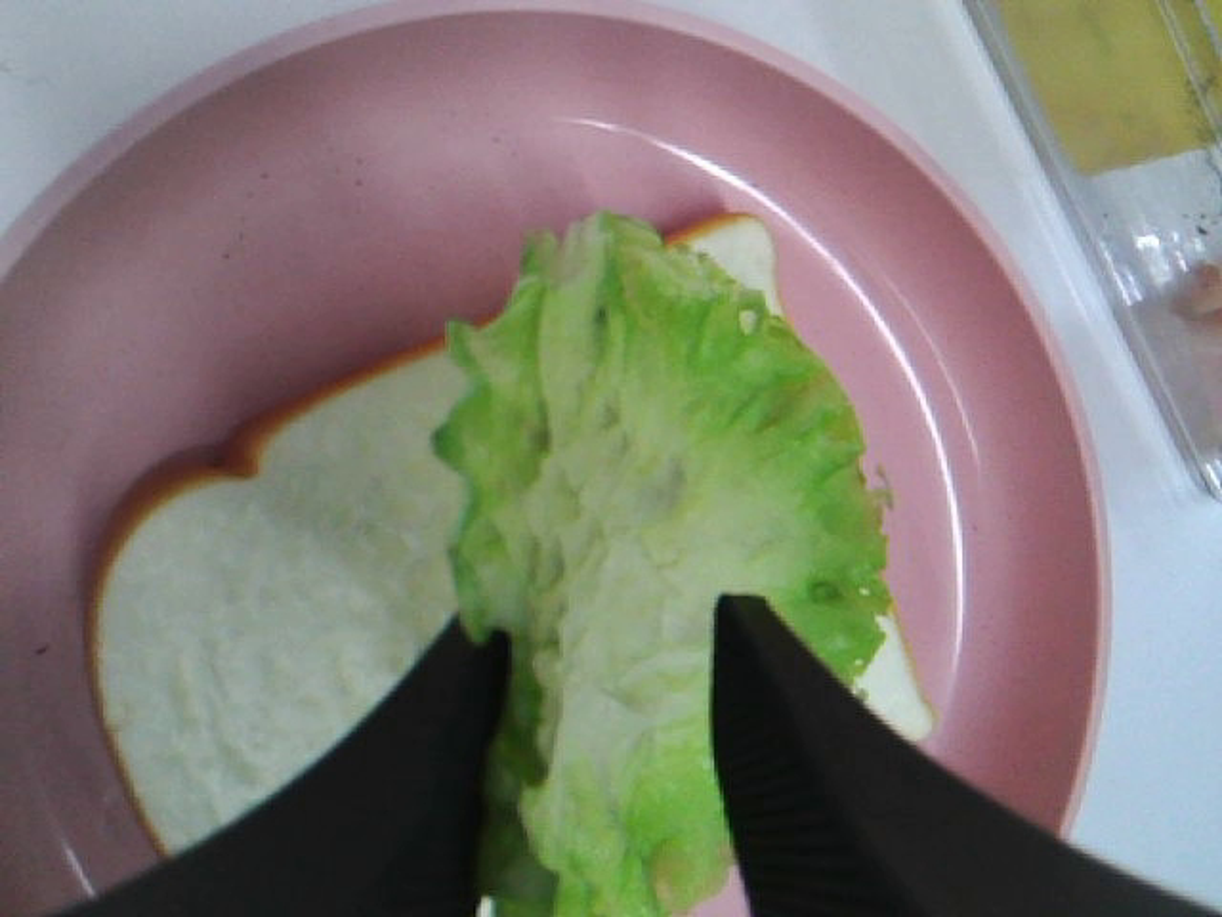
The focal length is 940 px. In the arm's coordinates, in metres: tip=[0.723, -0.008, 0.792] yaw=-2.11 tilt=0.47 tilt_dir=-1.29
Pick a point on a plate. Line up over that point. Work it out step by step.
Plate: pixel (291, 220)
Where the gripper would land: (502, 581)
Gap right in the picture ≈ -0.037 m
Gap up in the picture ≈ 0.062 m
Picture right, in the arm's axes = (cos(yaw), sin(yaw)) = (cos(-2.11), sin(-2.11)) = (-0.513, -0.858)
Picture up, in the arm's axes = (-sin(yaw), cos(yaw)) = (0.858, -0.513)
Move = gap right × picture right + gap up × picture up = -0.037 × (-0.513, -0.858) + 0.062 × (0.858, -0.513) = (0.072, 0.000) m
Goal = tip + move = (0.723, -0.008) + (0.072, 0.000) = (0.795, -0.008) m
Distance to move = √(0.072² + 0.000²) = 0.072 m
Already lined up (within 0.02 m)? 0.072 ≥ 0.02, so no
